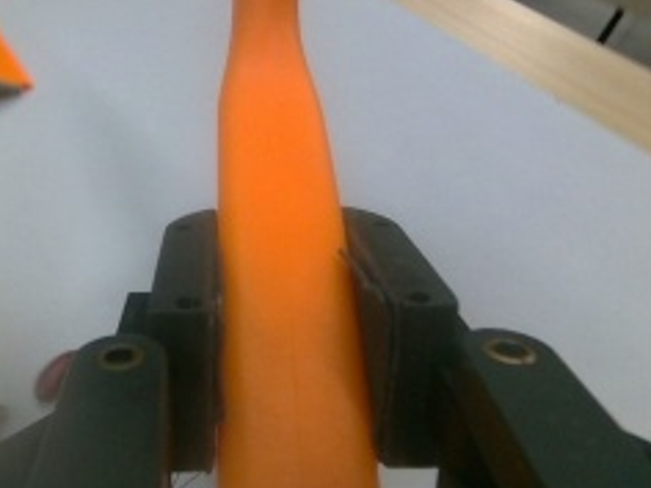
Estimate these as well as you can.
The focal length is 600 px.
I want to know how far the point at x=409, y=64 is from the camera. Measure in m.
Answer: Around 0.283 m.
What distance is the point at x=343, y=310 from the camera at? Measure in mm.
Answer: That's 90 mm.
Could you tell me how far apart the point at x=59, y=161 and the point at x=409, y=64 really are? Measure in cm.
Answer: roughly 16.3 cm
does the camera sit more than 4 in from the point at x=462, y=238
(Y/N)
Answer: Y
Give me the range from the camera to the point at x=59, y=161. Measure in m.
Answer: Around 0.208 m.
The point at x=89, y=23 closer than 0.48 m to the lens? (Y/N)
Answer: Y
